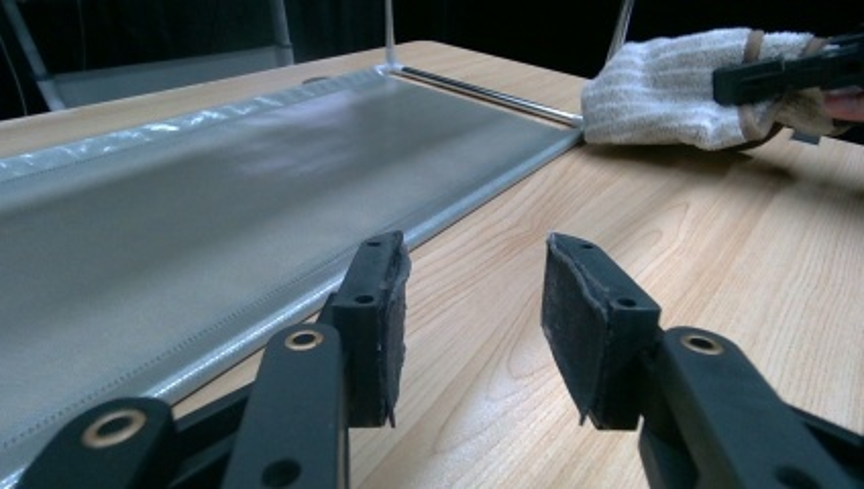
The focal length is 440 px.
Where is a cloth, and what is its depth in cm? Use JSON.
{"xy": [649, 106], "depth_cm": 33.8}
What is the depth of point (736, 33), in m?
0.313
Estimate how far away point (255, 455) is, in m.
0.048
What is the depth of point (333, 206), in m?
0.282
